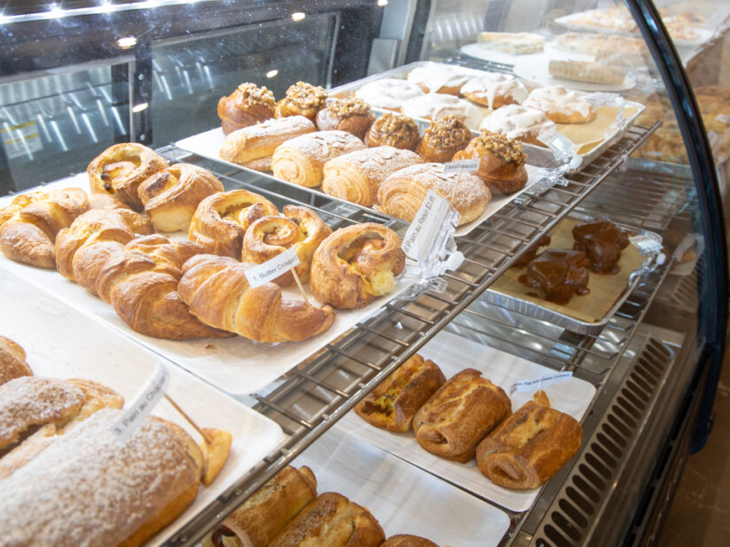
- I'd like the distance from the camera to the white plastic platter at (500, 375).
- Around 123.4 cm
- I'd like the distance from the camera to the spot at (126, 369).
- Around 74.5 cm
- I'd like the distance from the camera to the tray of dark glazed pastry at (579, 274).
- Around 140.2 cm
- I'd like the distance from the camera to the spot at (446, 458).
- Around 107.0 cm
